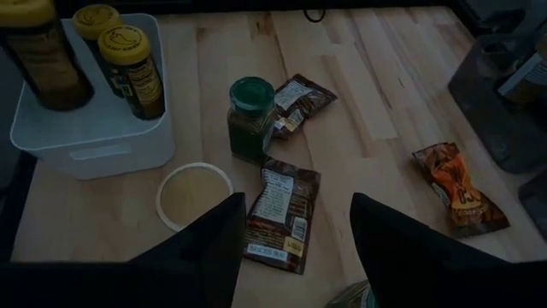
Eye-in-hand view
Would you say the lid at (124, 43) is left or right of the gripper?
left
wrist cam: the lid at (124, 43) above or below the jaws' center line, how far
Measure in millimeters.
up: 65 mm
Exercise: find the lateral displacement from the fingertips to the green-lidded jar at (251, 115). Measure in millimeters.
left: 34 mm
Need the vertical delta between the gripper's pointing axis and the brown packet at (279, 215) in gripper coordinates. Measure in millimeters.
down: 115 mm
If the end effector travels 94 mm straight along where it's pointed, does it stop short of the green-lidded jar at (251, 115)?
yes
